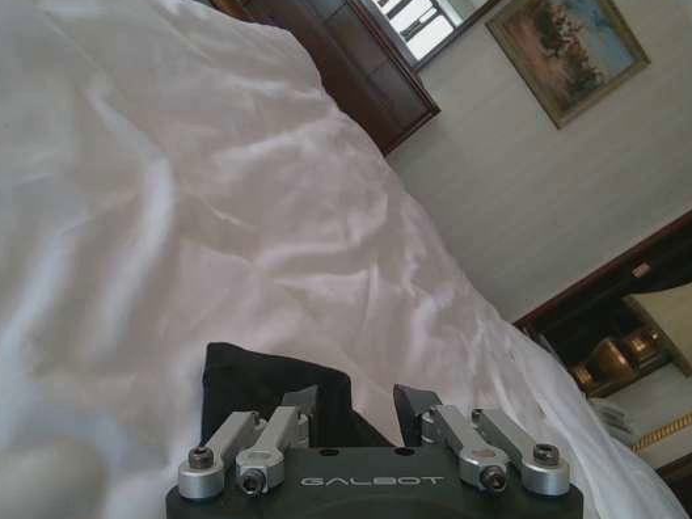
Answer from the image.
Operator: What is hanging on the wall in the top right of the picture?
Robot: A framed painting
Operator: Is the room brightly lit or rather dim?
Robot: The room is rather dim, with some daylight coming through a window.
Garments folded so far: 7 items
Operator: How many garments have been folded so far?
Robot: So far, 7 items have been folded.
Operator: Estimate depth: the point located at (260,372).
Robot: Roughly 29 centimeters.
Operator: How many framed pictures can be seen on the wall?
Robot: Just one
